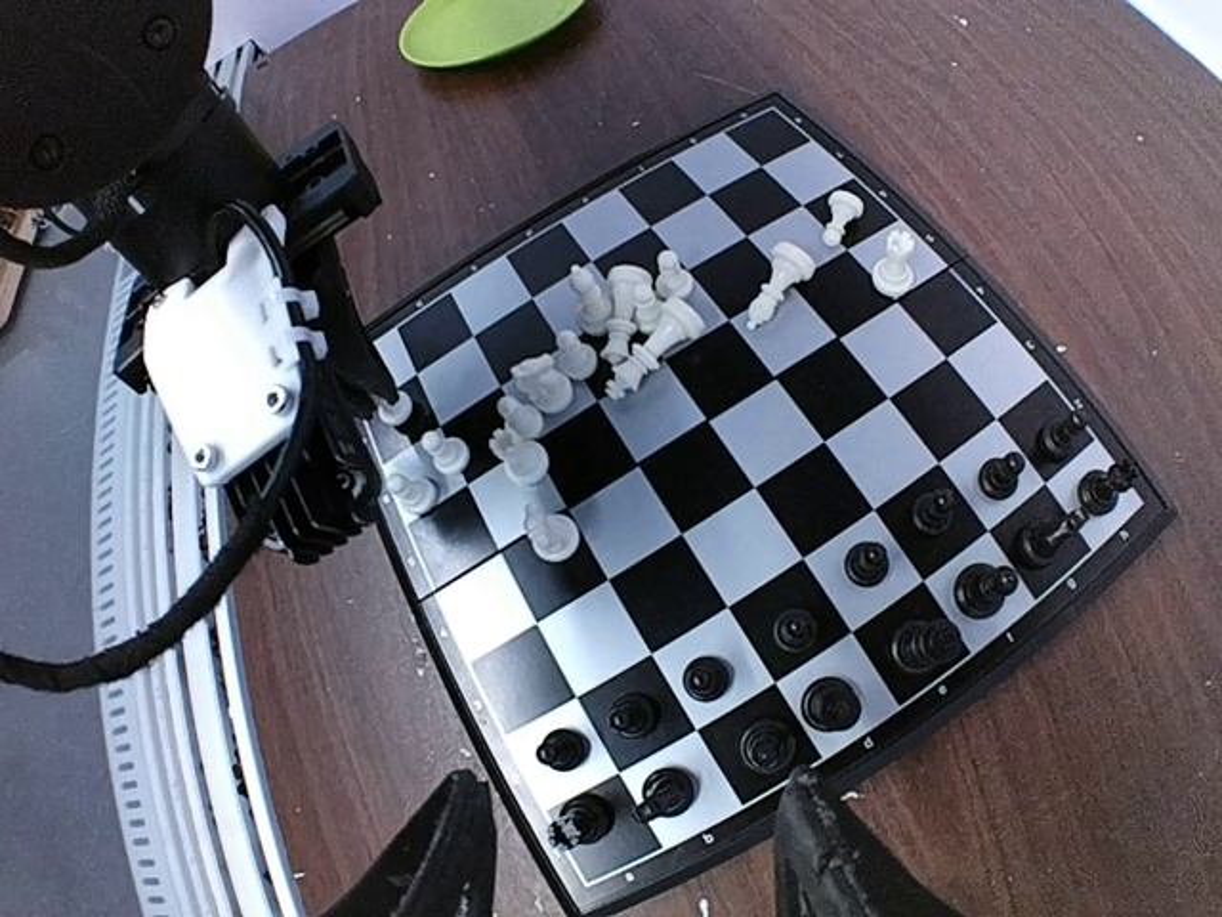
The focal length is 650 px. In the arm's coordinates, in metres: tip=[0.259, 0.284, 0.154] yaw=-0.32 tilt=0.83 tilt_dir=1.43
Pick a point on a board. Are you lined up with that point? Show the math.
Board: pixel (783, 444)
Going straight down, the gripper lands at: (699, 751)
Error right in the image ≈ 0.037 m
Error up in the image ≈ 0.109 m
Image right, in the arm's axes = (cos(yaw), sin(yaw)) = (cos(-0.32), sin(-0.32)) = (0.949, -0.315)
Image up, in the arm's axes = (-sin(yaw), cos(yaw)) = (0.315, 0.949)
Move = error right × image right + error up × image up = 0.037 × (0.949, -0.315) + 0.109 × (0.315, 0.949) = (0.069, 0.092) m
Target = tip + move = (0.259, 0.284) + (0.069, 0.092) = (0.328, 0.376) m
Length of the move = √(0.069² + 0.092²) = 0.115 m
Lined up (within 0.02 m)? 0.115 ≥ 0.02, so no
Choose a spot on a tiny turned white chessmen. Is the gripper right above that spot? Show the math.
Tiny turned white chessmen: pixel (791, 262)
Going straight down, the gripper lands at: (699, 751)
Error right in the image ≈ 0.048 m
Error up in the image ≈ 0.178 m
Image right, in the arm's axes = (cos(yaw), sin(yaw)) = (cos(-0.32), sin(-0.32)) = (0.949, -0.315)
Image up, in the arm's axes = (-sin(yaw), cos(yaw)) = (0.315, 0.949)
Move = error right × image right + error up × image up = 0.048 × (0.949, -0.315) + 0.178 × (0.315, 0.949) = (0.102, 0.154) m
Target = tip + move = (0.259, 0.284) + (0.102, 0.154) = (0.361, 0.438) m
Length of the move = √(0.102² + 0.154²) = 0.185 m
Lined up (within 0.02 m)? 0.185 ≥ 0.02, so no
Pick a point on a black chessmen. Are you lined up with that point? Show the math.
Black chessmen: pixel (982, 587)
Going straight down, the gripper lands at: (699, 751)
Error right in the image ≈ 0.099 m
Error up in the image ≈ 0.047 m
Image right, in the arm's axes = (cos(yaw), sin(yaw)) = (cos(-0.32), sin(-0.32)) = (0.949, -0.315)
Image up, in the arm's axes = (-sin(yaw), cos(yaw)) = (0.315, 0.949)
Move = error right × image right + error up × image up = 0.099 × (0.949, -0.315) + 0.047 × (0.315, 0.949) = (0.109, 0.013) m
Target = tip + move = (0.259, 0.284) + (0.109, 0.013) = (0.368, 0.297) m
Length of the move = √(0.109² + 0.013²) = 0.110 m
Lined up (within 0.02 m)? 0.110 ≥ 0.02, so no
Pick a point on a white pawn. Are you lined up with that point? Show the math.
White pawn: pixel (892, 276)
Going straight down, the gripper lands at: (699, 751)
Error right in the image ≈ 0.090 m
Error up in the image ≈ 0.173 m
Image right, in the arm's axes = (cos(yaw), sin(yaw)) = (cos(-0.32), sin(-0.32)) = (0.949, -0.315)
Image up, in the arm's axes = (-sin(yaw), cos(yaw)) = (0.315, 0.949)
Move = error right × image right + error up × image up = 0.090 × (0.949, -0.315) + 0.173 × (0.315, 0.949) = (0.140, 0.136) m
Target = tip + move = (0.259, 0.284) + (0.140, 0.136) = (0.399, 0.420) m
Length of the move = √(0.140² + 0.136²) = 0.195 m
Lined up (within 0.02 m)? 0.195 ≥ 0.02, so no
